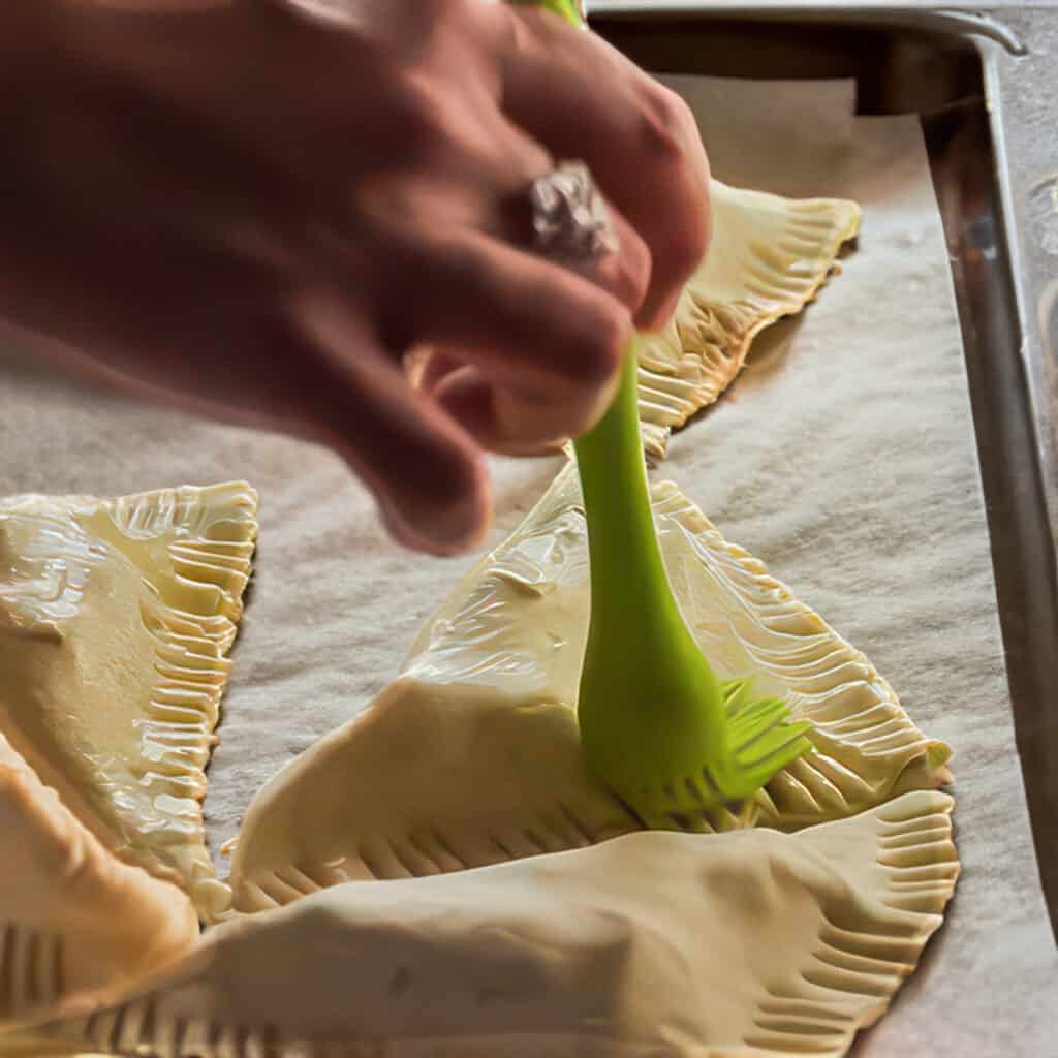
Query: Give the depth of the silver ring located at x=571, y=216 relative to the camera. Tell me briefly.
Result: Estimated at 16.5 in.
Query: Give the depth of the spot at pixel x=42, y=276 relative to the camera. Tell me briefly.
Result: Estimated at 15.4 in.
Query: Give the depth of the spot at pixel x=568, y=280 relative to the camera. Tell me briefly.
Result: Estimated at 16.2 in.
Query: Give the depth of the spot at pixel x=242, y=408 relative to the camera. Tell me briefly.
Result: Estimated at 15.8 in.
